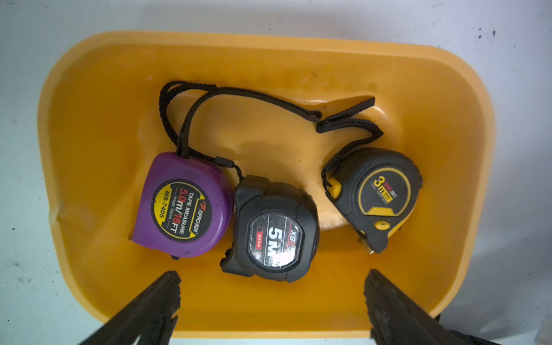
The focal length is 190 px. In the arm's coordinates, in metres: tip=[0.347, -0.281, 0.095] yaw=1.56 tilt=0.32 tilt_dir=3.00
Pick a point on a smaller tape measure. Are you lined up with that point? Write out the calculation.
Smaller tape measure: at (277, 229)
Going straight down, the gripper lands at: (270, 236)
Offset right in the picture ≈ 0.005 m
Offset up in the picture ≈ 0.005 m
Picture right, in the arm's axes = (cos(yaw), sin(yaw)) = (cos(1.56), sin(1.56)) = (0.011, 1.000)
Picture up, in the arm's axes = (-sin(yaw), cos(yaw)) = (-1.000, 0.011)
Move = offset right × picture right + offset up × picture up = 0.005 × (0.011, 1.000) + 0.005 × (-1.000, 0.011) = (-0.005, 0.005) m
Goal = tip + move = (0.347, -0.281) + (-0.005, 0.005) = (0.342, -0.276) m
Length of the move = √((-0.005)² + 0.005²) = 0.007 m
Lined up (within 0.02 m)? 0.007 < 0.02, so yes
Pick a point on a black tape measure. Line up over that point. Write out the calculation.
Black tape measure: at (374, 180)
Going straight down, the gripper lands at: (270, 236)
Offset right in the picture ≈ 0.076 m
Offset up in the picture ≈ 0.036 m
Picture right, in the arm's axes = (cos(yaw), sin(yaw)) = (cos(1.56), sin(1.56)) = (0.011, 1.000)
Picture up, in the arm's axes = (-sin(yaw), cos(yaw)) = (-1.000, 0.011)
Move = offset right × picture right + offset up × picture up = 0.076 × (0.011, 1.000) + 0.036 × (-1.000, 0.011) = (-0.035, 0.076) m
Goal = tip + move = (0.347, -0.281) + (-0.035, 0.076) = (0.312, -0.205) m
Length of the move = √((-0.035)² + 0.076²) = 0.084 m
Lined up before moving (within 0.02 m)? 0.084 ≥ 0.02, so no
